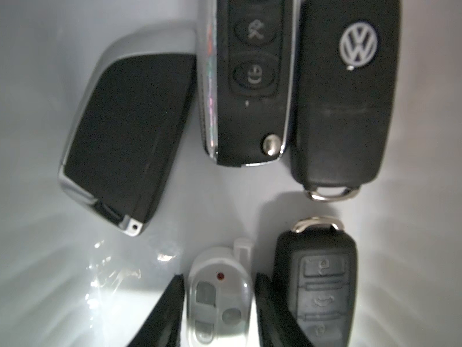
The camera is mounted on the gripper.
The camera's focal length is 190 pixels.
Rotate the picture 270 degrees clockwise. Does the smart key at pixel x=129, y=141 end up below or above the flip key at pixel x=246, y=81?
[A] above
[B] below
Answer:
B
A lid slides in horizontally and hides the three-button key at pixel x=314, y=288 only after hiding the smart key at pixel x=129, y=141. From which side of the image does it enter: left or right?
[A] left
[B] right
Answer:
A
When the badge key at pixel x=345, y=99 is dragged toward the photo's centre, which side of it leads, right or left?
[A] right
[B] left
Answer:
B
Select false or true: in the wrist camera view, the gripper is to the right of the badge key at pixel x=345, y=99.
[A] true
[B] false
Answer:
B
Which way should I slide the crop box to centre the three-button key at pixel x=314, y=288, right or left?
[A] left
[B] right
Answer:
B
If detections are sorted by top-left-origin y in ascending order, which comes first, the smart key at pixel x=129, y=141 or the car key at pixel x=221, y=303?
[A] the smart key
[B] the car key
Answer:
A
